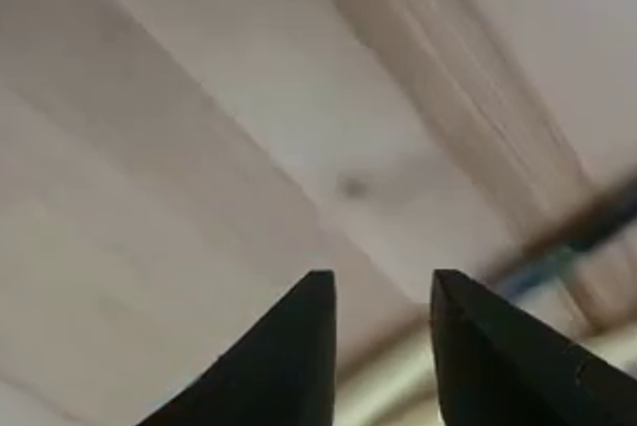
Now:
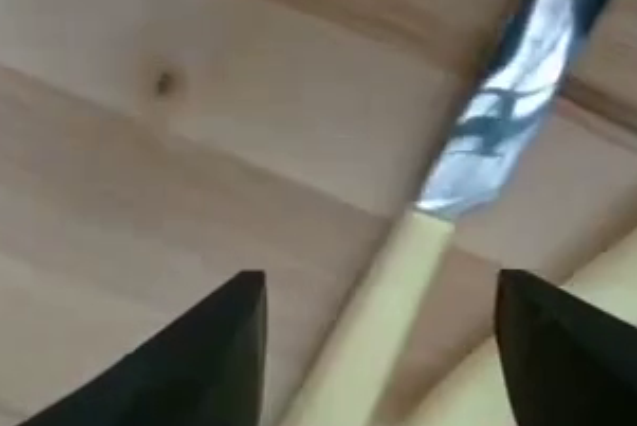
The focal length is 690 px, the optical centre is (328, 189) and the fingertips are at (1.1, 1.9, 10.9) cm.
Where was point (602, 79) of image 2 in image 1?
[587, 277]
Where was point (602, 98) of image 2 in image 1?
[578, 286]
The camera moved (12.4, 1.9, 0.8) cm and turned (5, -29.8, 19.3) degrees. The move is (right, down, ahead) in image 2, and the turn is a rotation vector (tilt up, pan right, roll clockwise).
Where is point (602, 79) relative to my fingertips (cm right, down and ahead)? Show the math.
Same point in image 1: (587, 277)
Lens distortion: small
Corrected for the turn = (587, 277) rotated by (-5, 29.8, -19.3) degrees = (1201, 179)
Shift in x = 1201 − 602 = 599 px
Pixels from centre = 1201 − 328 = 873 px
Depth = (focal length × move right − pixels from centre × move ahead) ÷ shift = (690 × 12.4 − 873 × 0.8) ÷ 599 = (8556 − 698.4) ÷ 599 = 7857.6 ÷ 599 = 13.1 cm
Right of the camera = (x − centre x) × depth ÷ focal length = (602 − 328) × 13.1 ÷ 690 = 5.2 cm
Down from the camera = (y − centre y) × depth ÷ focal length = (79 − 189) × 13.1 ÷ 690 = -2.1 cm
From the fingertips = (right, down, depth) − fingertips = (5.2, -2.1, 13.1) − (1.1, 1.9, 10.9) = (4.1, -4.0, 2.2) cm
Between the fingers? no
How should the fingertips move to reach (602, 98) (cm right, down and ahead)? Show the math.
Same point in image 1: (578, 286)
Lens distortion: small
Corrected for the turn = (578, 286) rotated by (-5, 29.8, -19.3) degrees = (1189, 196)
Shift in x = 1189 − 602 = 587 px
Pixels from centre = 1189 − 328 = 861 px
Depth = (focal length × move right − pixels from centre × move ahead) ÷ shift = (690 × 12.4 − 861 × 0.8) ÷ 587 = (8556 − 688.8) ÷ 587 = 7867.2 ÷ 587 = 13.4 cm
Right of the camera = (x − centre x) × depth ÷ focal length = (602 − 328) × 13.4 ÷ 690 = 5.3 cm
Down from the camera = (y − centre y) × depth ÷ focal length = (98 − 189) × 13.4 ÷ 690 = -1.8 cm
From the fingertips = (right, down, depth) − fingertips = (5.3, -1.8, 13.4) − (1.1, 1.9, 10.9) = (4.2, -3.7, 2.5) cm
Between the fingers? no
